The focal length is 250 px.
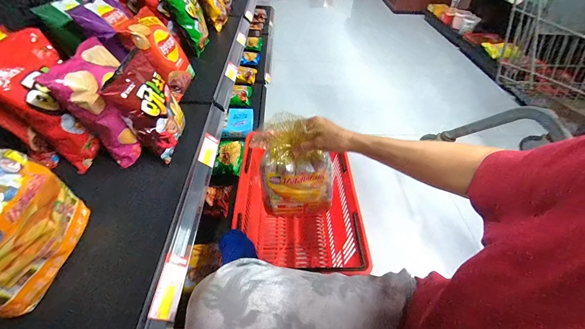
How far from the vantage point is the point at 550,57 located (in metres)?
0.80

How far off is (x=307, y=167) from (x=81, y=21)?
1.848ft

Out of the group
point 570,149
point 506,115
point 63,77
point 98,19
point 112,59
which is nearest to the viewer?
point 570,149

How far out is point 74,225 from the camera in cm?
40.8

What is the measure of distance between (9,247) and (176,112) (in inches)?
13.32

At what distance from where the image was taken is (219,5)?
38.64 inches

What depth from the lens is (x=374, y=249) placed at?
3.212 feet

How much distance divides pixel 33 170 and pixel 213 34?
852 millimetres

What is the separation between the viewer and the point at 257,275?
36.0 cm

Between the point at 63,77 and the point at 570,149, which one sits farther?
the point at 63,77

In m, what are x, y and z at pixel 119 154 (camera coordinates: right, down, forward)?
(-0.350, -0.020, 0.514)

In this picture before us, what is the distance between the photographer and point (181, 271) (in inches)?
16.16

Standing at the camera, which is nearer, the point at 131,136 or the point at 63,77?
the point at 63,77

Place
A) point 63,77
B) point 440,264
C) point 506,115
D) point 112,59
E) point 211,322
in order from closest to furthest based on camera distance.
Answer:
point 211,322 → point 63,77 → point 112,59 → point 506,115 → point 440,264

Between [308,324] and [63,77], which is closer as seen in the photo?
[308,324]

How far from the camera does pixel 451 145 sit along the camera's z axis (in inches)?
16.71

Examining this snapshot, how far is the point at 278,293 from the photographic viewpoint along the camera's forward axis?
339 millimetres

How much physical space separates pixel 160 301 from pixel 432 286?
1.376ft

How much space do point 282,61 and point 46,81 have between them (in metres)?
1.65

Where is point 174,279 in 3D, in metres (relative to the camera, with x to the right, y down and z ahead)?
(-0.186, 0.181, 0.398)

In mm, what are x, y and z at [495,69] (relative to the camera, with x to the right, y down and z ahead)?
(1262, -592, 1578)

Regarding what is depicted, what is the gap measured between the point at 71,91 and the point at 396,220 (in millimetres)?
989

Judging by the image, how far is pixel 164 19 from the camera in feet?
2.54
